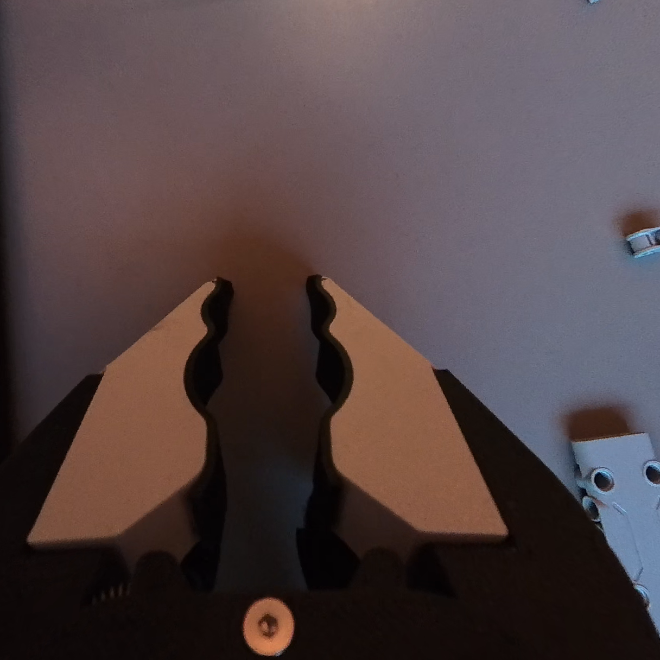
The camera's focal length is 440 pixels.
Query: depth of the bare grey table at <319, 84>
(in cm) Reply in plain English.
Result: About 17.4 cm.
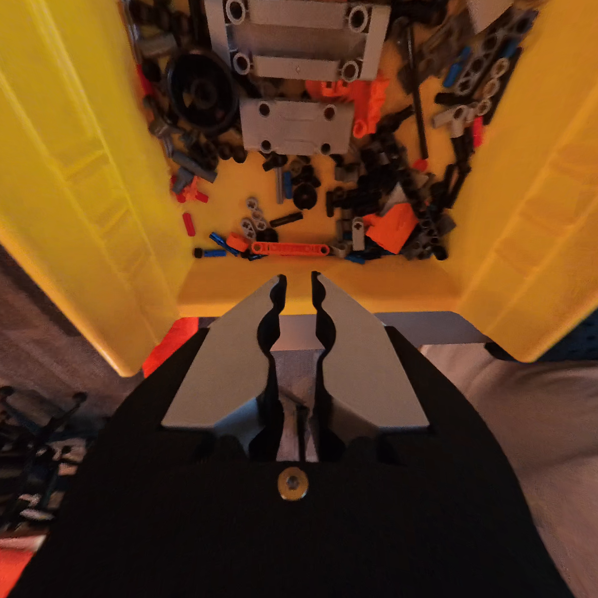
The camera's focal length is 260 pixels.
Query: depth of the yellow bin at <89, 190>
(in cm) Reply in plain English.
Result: About 10.1 cm.
